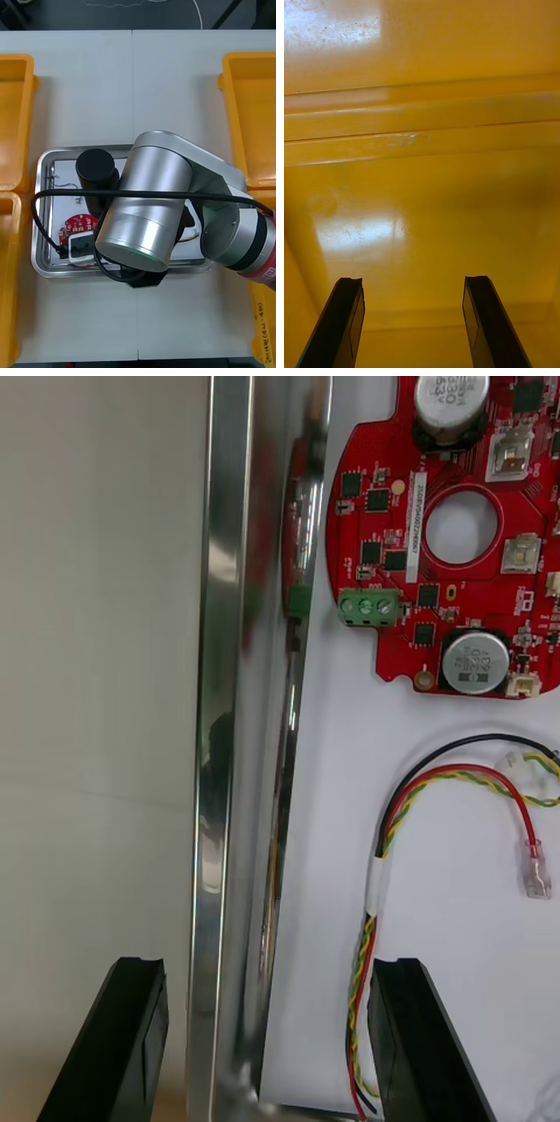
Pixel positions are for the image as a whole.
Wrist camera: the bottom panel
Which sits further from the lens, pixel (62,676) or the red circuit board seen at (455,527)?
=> Pixel (62,676)
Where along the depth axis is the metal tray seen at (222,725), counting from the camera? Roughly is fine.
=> About 126 millimetres
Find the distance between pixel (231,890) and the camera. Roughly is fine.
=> About 147 millimetres
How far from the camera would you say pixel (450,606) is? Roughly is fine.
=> About 129 millimetres
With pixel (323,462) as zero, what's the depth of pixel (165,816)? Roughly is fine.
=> About 47 millimetres
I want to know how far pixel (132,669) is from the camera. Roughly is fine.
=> About 160 millimetres
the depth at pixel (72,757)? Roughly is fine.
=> About 174 millimetres
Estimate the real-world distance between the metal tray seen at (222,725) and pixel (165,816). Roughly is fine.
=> About 65 millimetres
